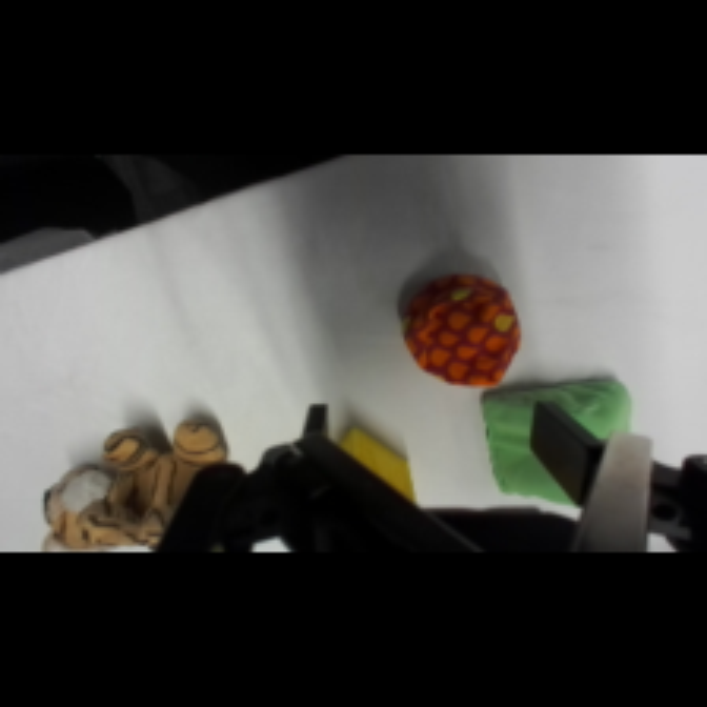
<question>Tell me how wide the red ball is. [cm] Answer in a sentence.</question>
<answer>It measures about 6.9 cm.</answer>
<question>In this picture, how far from the camera is the tan plush toy in cm? Answer in a sentence.</question>
<answer>That's 27.8 cm.</answer>
<question>As seen in the photo, which lies farther from the camera: the green block at pixel x=509, y=443 or the red ball? Tell me briefly.</question>
<answer>Probably the green block.</answer>
<question>What distance is the yellow block at pixel x=380, y=459 from the camera at in cm? Tell me briefly.</question>
<answer>Looks like 28.3 cm.</answer>
